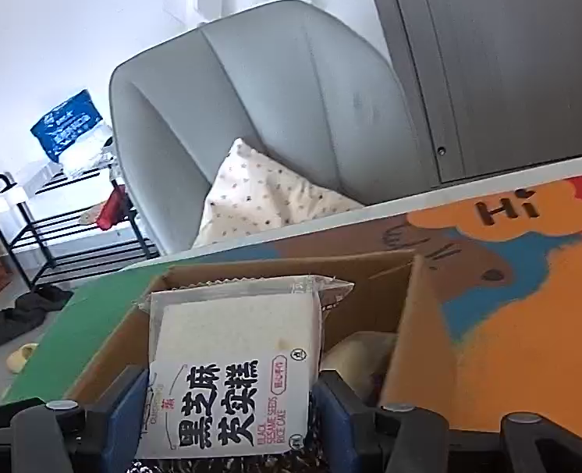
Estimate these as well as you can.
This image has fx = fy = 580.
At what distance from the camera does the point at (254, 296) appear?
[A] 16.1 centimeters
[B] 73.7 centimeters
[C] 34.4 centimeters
A
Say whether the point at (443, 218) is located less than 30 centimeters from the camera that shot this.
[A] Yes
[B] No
B
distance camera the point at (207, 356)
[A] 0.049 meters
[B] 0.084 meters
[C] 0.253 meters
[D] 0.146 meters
D
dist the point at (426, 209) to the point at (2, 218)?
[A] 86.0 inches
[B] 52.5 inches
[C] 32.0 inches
A
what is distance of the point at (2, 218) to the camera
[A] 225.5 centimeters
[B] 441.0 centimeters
A
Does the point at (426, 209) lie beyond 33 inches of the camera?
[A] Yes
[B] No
B
